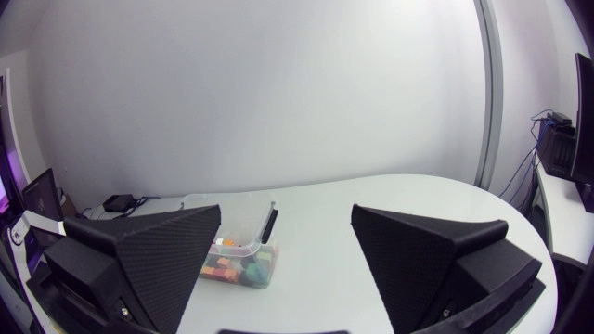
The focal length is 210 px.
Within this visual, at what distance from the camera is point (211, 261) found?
0.40m

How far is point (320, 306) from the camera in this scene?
0.36 m

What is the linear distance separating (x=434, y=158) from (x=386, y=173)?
9.42 inches

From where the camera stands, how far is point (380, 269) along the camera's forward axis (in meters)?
0.07

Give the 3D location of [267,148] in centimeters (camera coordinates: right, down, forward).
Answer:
(-8.0, -2.9, 81.1)

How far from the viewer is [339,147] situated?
0.78 meters

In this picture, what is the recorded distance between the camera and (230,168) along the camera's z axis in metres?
0.86

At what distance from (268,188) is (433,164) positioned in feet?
2.41

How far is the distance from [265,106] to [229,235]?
0.46 meters

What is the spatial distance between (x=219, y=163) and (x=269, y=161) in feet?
0.72

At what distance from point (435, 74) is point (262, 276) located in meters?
0.87

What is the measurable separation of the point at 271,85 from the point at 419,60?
1.830 feet

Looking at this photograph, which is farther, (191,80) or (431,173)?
(431,173)

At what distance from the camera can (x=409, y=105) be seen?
0.68 m

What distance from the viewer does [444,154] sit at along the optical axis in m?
0.74

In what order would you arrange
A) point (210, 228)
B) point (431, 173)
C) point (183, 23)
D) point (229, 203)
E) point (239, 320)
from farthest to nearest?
point (431, 173) > point (183, 23) > point (229, 203) > point (239, 320) > point (210, 228)

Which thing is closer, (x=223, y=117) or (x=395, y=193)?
(x=395, y=193)

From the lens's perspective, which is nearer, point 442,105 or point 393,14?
point 393,14

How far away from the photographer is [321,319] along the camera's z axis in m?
0.33

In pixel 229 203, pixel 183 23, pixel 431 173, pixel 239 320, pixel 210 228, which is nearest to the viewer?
pixel 210 228

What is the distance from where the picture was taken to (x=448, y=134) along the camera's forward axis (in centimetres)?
70.3

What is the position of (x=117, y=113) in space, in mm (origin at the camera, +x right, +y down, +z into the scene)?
(-885, -221, 812)

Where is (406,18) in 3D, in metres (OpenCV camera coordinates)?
(0.422, -0.497, 0.550)
